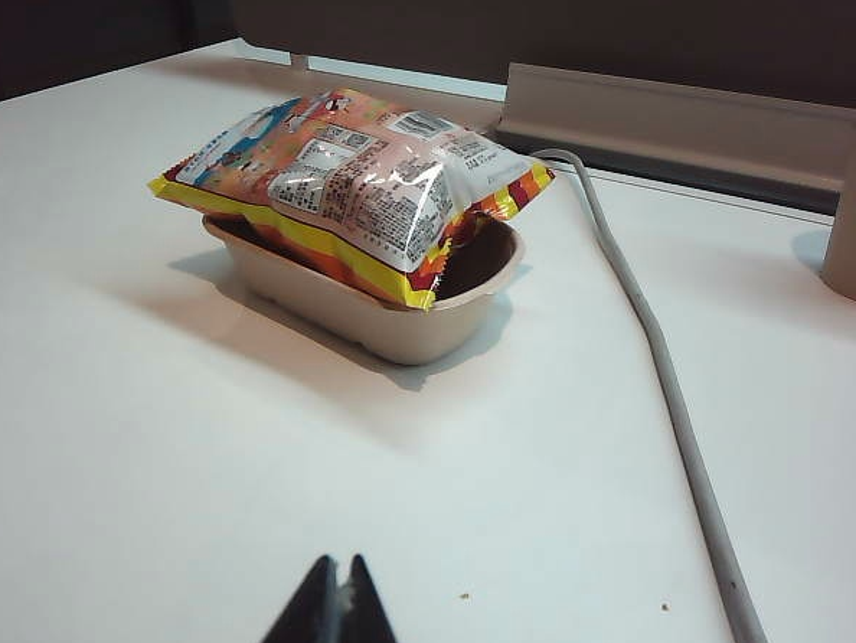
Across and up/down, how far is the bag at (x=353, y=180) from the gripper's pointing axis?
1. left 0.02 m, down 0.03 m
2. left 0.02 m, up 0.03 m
1. left 0.02 m, down 0.03 m
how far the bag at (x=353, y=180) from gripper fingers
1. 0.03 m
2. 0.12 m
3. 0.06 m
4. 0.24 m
4. 0.24 m
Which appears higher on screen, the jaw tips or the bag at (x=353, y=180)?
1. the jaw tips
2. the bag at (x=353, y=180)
2. the bag at (x=353, y=180)
